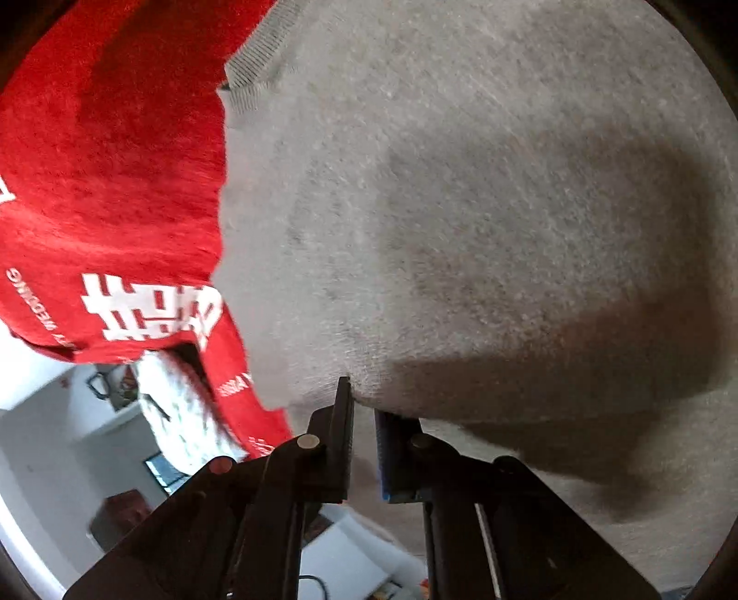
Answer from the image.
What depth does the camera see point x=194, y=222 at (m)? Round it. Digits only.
0.26

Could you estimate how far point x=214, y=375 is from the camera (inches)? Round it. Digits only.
24

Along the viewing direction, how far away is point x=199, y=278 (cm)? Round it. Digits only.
39

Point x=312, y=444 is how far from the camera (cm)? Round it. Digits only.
7

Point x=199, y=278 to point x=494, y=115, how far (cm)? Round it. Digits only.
44

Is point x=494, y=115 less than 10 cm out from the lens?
Yes

